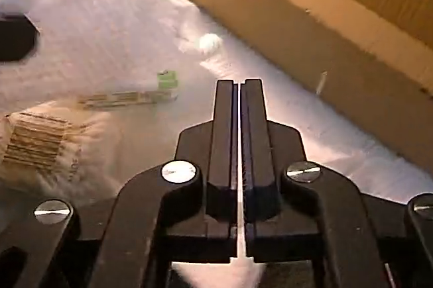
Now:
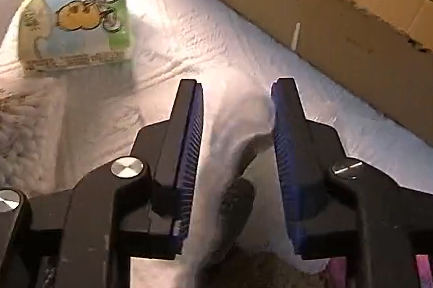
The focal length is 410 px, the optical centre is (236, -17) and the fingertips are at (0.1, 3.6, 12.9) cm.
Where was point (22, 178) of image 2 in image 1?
[84, 199]
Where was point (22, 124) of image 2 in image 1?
[83, 152]
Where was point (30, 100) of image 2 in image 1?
[90, 131]
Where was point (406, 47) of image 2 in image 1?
[418, 94]
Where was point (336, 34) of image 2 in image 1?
[357, 82]
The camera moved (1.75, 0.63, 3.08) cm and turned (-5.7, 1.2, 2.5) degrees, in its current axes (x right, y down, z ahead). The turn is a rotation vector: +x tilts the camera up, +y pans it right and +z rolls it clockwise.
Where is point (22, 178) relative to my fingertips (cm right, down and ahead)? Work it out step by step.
Match in image 1: (84, 199)
Lens distortion: too large to triangulate
Depth ≈ 13.7 cm
Right of the camera ≈ -8.7 cm
Down from the camera ≈ 8.0 cm
From the fingertips = (right, down, depth) - fingertips = (-8.7, 8.0, 13.7) - (0.1, 3.6, 12.9) = (-8.8, 4.4, 0.8) cm
Between the fingers? no
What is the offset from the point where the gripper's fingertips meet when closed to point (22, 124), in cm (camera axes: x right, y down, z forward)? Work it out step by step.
Match in image 1: (83, 152)
Lens distortion: too large to triangulate
Depth ≈ 15.3 cm
Right of the camera ≈ -9.3 cm
Down from the camera ≈ 6.2 cm
From the fingertips = (right, down, depth) - fingertips = (-9.3, 6.2, 15.3) - (0.1, 3.6, 12.9) = (-9.4, 2.6, 2.4) cm
Between the fingers? no
